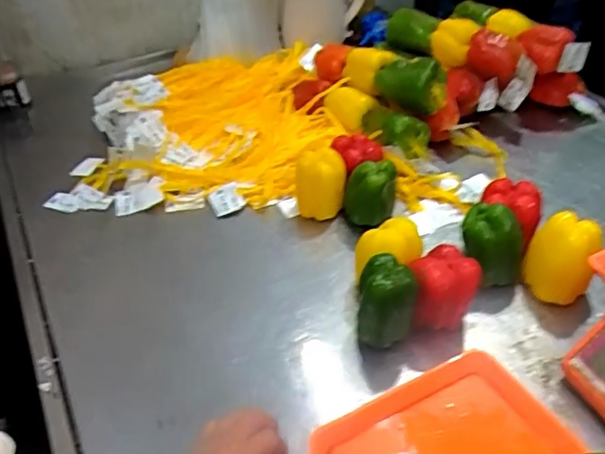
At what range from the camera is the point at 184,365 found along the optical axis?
70.4 centimetres

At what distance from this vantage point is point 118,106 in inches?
42.29

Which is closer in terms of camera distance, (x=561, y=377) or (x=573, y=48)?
(x=561, y=377)

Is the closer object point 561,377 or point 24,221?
point 561,377

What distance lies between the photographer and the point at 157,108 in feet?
3.499

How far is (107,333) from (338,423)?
1.324 ft

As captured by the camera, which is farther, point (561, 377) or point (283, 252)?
point (283, 252)

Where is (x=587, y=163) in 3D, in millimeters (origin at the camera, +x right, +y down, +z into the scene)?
(492, -110, 979)

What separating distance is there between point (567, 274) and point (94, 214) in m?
0.708

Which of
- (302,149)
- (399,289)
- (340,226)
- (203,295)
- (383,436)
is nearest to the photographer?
(383,436)

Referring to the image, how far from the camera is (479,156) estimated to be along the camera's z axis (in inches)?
40.17

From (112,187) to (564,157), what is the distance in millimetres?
799

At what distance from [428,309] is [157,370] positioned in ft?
1.116

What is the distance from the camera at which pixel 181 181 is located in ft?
3.133

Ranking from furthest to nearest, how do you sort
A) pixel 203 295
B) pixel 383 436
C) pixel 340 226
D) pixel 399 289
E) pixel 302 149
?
pixel 302 149
pixel 340 226
pixel 203 295
pixel 399 289
pixel 383 436

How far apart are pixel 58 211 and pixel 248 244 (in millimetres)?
329

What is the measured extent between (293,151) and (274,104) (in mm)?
142

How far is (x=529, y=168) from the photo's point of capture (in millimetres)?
999

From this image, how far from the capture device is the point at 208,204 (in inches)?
36.73

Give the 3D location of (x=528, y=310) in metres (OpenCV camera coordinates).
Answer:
(0.293, 0.108, 0.734)

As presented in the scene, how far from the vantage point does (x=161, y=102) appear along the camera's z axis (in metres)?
1.078

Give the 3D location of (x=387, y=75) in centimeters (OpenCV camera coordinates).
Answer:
(15.3, -27.2, 101.6)

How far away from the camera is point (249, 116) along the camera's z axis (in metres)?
1.046
